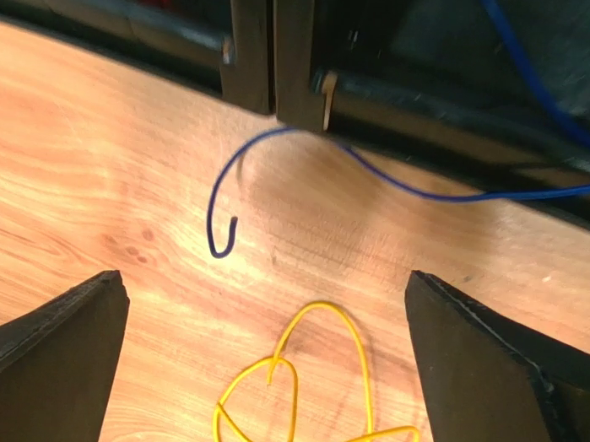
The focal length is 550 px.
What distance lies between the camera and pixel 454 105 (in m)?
0.138

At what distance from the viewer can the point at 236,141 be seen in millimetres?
200

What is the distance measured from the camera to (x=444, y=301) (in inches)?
4.57

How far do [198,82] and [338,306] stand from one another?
0.099 m

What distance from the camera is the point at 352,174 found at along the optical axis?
0.636ft

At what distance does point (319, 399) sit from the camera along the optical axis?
0.222 metres

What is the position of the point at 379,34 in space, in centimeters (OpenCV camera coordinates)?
(2.7, -6.0, 17.7)

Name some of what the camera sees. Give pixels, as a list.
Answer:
- blue cable [522, 194]

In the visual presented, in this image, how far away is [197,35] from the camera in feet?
0.481

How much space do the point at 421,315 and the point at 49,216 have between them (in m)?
0.167

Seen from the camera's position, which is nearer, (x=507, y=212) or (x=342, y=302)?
(x=507, y=212)

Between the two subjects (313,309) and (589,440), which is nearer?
(589,440)

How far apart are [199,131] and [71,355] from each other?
11.5cm

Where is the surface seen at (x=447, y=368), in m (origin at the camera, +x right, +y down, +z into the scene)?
(0.031, 0.030, 0.114)

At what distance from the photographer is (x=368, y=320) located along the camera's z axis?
208 millimetres

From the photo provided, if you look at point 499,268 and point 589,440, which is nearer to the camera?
point 589,440

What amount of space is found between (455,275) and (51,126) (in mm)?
167

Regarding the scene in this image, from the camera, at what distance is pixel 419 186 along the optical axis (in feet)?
0.623
